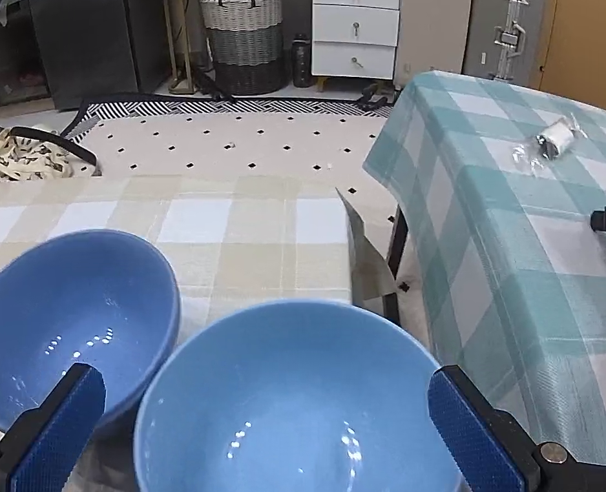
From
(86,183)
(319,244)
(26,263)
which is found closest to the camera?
(26,263)

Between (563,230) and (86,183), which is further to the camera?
(86,183)

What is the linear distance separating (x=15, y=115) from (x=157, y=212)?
73.96 inches

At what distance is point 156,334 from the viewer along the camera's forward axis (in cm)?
24.3

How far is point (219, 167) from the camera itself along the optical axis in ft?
3.808

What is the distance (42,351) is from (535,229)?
16.63 inches

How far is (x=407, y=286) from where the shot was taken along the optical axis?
82.4 centimetres

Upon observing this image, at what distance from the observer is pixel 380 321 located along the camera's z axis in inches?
8.88

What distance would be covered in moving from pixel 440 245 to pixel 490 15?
1397 millimetres

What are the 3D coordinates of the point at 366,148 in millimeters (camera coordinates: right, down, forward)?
(213, -323, 1273)

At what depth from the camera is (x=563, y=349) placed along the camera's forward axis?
0.213 meters

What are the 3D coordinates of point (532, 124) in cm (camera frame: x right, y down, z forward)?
(32.8, -17.2, 47.4)

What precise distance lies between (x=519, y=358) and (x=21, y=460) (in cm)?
27.4

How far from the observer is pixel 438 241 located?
0.436 meters

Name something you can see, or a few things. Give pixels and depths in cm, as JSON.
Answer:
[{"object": "lighter bowl", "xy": [300, 445], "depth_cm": 23.0}]

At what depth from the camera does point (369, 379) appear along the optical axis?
23.4 cm

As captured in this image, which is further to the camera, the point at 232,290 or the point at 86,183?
the point at 86,183

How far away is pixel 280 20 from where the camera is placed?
1487mm
